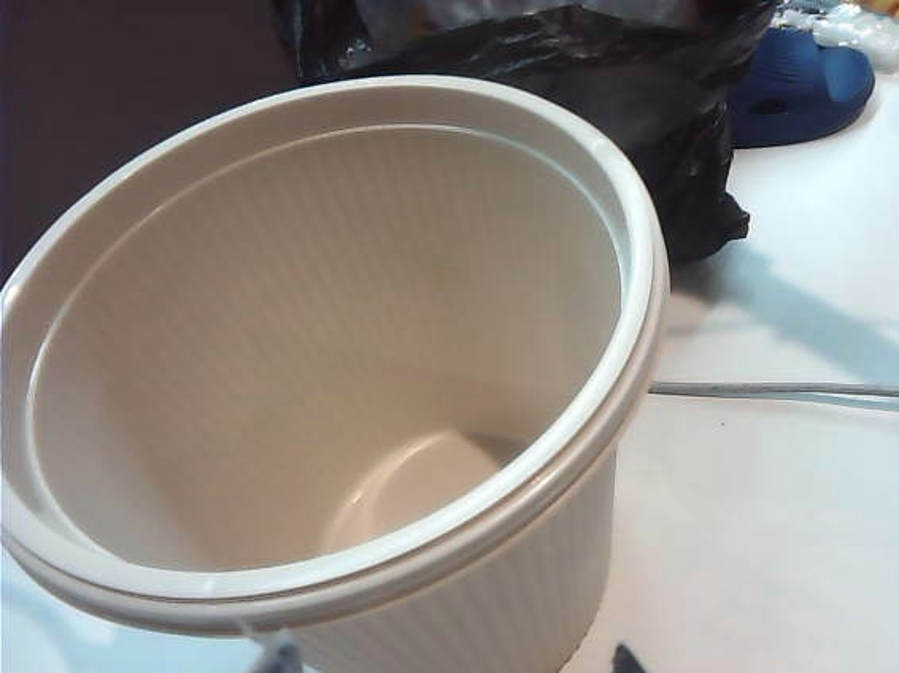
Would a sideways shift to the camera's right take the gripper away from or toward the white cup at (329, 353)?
away from

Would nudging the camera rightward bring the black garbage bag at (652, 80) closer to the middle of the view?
yes

